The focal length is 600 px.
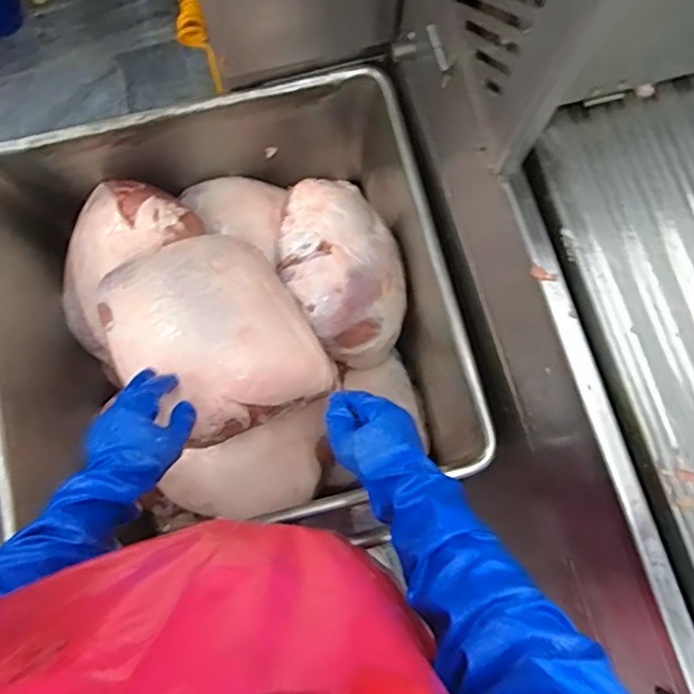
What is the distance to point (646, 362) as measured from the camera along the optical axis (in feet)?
1.910

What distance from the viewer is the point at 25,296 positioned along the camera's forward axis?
3.515 feet

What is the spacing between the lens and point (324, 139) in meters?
1.105

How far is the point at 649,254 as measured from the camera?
60.6 centimetres

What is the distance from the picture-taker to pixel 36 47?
1.835 metres

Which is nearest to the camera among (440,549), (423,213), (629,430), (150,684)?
(150,684)

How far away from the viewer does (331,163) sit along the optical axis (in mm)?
1204

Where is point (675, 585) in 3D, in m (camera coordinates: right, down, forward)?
(0.295, 0.214, 0.536)

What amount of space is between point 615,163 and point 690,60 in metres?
0.122

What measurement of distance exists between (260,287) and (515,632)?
56.6 cm

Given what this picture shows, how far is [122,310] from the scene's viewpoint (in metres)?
0.849

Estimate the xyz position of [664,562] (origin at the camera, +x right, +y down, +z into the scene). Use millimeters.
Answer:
(291, 197, 547)

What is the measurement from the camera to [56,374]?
3.662 ft

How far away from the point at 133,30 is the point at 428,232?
58.42 inches

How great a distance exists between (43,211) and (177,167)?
0.800ft

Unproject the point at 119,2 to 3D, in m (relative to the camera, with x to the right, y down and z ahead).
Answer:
(-0.718, -1.089, 1.886)

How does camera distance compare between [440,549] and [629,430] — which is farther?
[629,430]

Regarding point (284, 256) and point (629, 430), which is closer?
point (629, 430)

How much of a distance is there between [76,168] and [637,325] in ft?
2.960

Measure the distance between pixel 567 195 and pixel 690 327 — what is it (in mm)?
179

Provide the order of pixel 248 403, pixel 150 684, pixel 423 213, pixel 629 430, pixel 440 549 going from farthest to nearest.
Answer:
1. pixel 423 213
2. pixel 248 403
3. pixel 629 430
4. pixel 440 549
5. pixel 150 684

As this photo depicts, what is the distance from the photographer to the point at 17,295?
1061 millimetres

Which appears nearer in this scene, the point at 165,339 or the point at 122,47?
the point at 165,339
